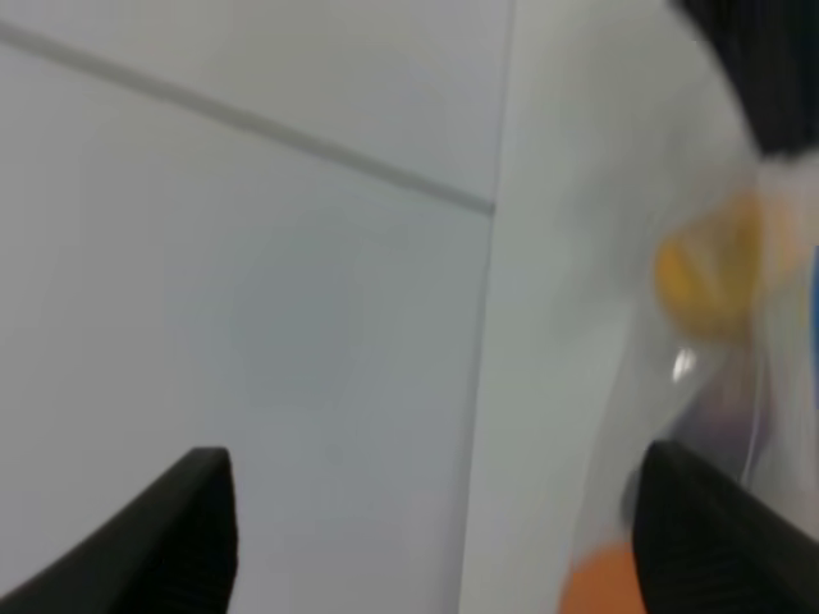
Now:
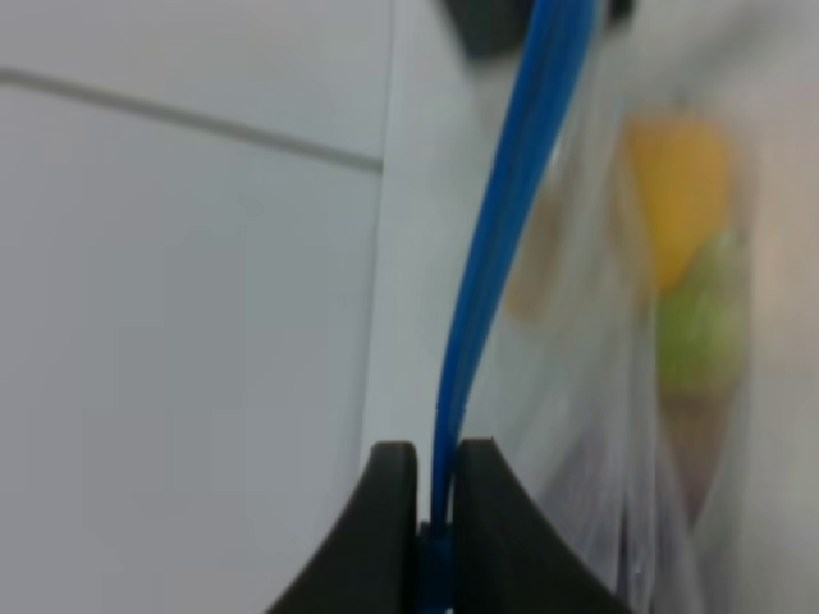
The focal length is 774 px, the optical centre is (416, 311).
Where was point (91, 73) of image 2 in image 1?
[300, 146]
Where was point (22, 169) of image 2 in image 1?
[255, 216]
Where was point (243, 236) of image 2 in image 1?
[394, 274]
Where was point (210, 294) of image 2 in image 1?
[370, 318]
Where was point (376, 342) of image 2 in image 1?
[482, 364]
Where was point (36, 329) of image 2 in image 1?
[259, 336]
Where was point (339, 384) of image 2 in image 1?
[455, 396]
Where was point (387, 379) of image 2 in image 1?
[495, 393]
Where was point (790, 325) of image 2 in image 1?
out of view
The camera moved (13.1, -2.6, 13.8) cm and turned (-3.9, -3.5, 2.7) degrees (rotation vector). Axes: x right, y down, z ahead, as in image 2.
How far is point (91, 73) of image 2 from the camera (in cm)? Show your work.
In image 1: (300, 146)
Lens distortion: small
With the camera's turn undone = (300, 146) rotated by (3.9, 3.5, -2.7) degrees = (337, 96)
Shift in x = 337 - 91 = 246 px
Pixels from centre = 337 - 416 = -79 px
Depth = (focal length * move right - pixels from centre * move ahead) / shift = (774 * 13.1 - (-79) * 13.8) / 246 = (10139.4 - (-1090.2)) / 246 = 11229.6 / 246 = 45.6 cm
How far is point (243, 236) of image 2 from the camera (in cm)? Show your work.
In image 1: (394, 274)
Lens distortion: small
With the camera's turn undone = (394, 274) rotated by (3.9, 3.5, -2.7) degrees = (438, 221)
Shift in x = 438 - 243 = 195 px
Pixels from centre = 438 - 416 = 22 px
Depth = (focal length * move right - pixels from centre * move ahead) / shift = (774 * 13.1 - 22 * 13.8) / 195 = (10139.4 - 303.6) / 195 = 9835.8 / 195 = 50.4 cm
